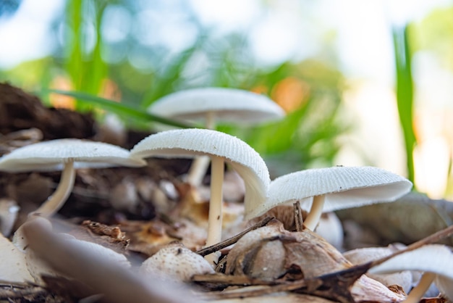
Operator: I need the width of the dry stick at x=231, y=280. (Unit: cm)
Robot: Measured across, the dry stick at x=231, y=280 comes to 0.3 cm.
Operator: Do you know how wide the green leaf at x=405, y=93 is, in cm?
Robot: The width across the green leaf at x=405, y=93 works out to 1.0 cm.
Operator: what length is the mushroom at x=331, y=191
(Unit: cm)
Robot: A ruler laid along the mushroom at x=331, y=191 would read about 6.1 cm.
